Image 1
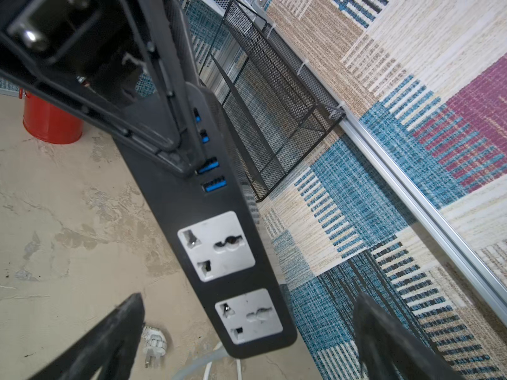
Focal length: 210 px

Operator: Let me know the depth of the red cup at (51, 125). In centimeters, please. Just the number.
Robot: 39.9
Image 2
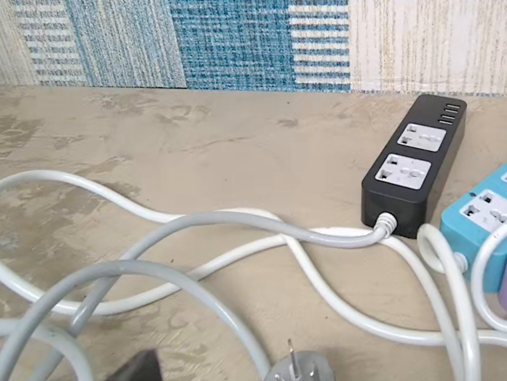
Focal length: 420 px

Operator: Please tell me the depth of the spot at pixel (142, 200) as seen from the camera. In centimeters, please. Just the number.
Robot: 38.1
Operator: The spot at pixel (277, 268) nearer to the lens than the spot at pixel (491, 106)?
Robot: yes
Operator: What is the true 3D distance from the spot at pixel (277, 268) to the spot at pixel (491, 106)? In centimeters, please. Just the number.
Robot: 28.4
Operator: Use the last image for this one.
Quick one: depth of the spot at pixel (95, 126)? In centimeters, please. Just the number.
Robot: 49.7
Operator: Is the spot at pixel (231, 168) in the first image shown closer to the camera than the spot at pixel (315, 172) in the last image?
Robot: yes
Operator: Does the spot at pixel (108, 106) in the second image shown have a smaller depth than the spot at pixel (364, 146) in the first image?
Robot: no
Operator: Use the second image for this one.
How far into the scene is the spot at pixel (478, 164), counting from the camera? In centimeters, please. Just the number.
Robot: 33.3
